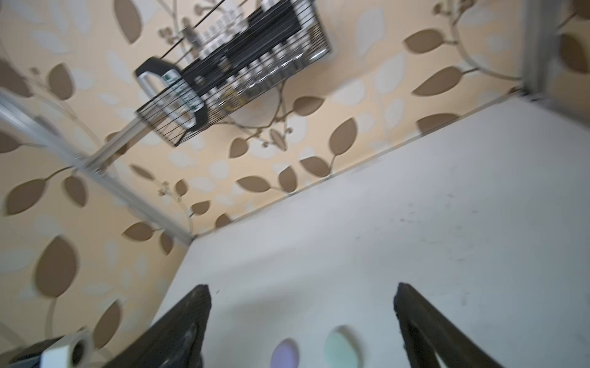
camera-to-surface at (363, 235) distance: 44 cm
camera-to-surface at (400, 301) distance: 9 cm
camera-to-surface at (140, 123) distance: 57 cm
camera-to-surface at (137, 345) distance: 6 cm
camera-to-surface at (90, 33) distance: 48 cm
camera-to-surface at (158, 347) distance: 6 cm
the surface at (171, 334) z-depth: 7 cm
